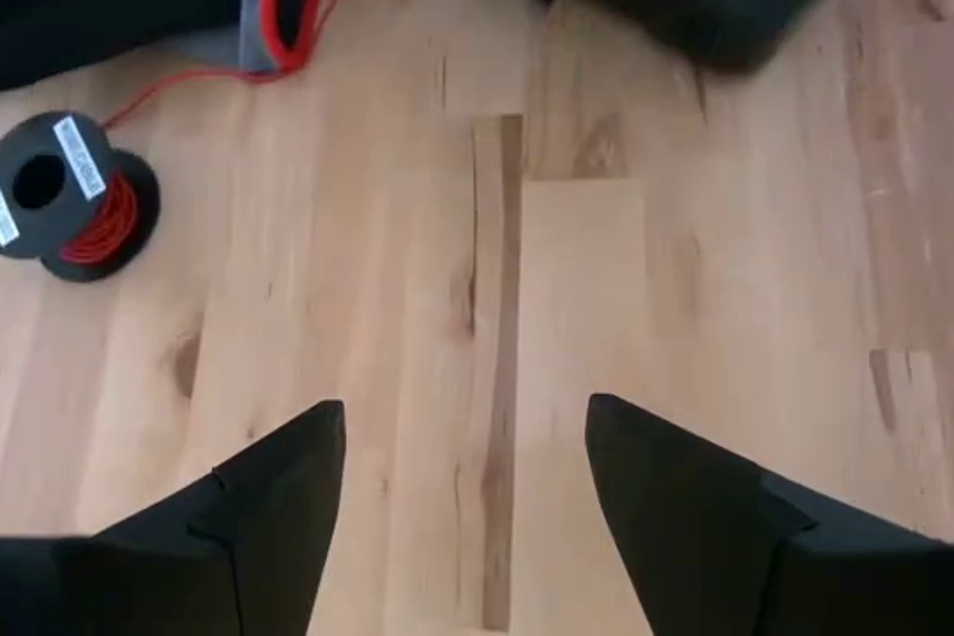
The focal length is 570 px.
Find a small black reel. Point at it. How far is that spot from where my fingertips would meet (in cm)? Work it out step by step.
Where the fingertips would meet: at (474, 423), depth ≈ 11.0 cm
Small black reel: at (53, 186), depth ≈ 24.3 cm
Forward = object depth − fingertip depth = 24.3 − 11.0 = 13.3 cm
Right of the fingertips ≈ -16.7 cm
Down from the fingertips ≈ -7.8 cm
Distance = √(forward² + right² + down²) = √(13.3² + (-16.7)² + (-7.8)²) = 22.7 cm
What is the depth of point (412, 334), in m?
0.22
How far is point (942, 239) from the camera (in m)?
0.19
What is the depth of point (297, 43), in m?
0.26
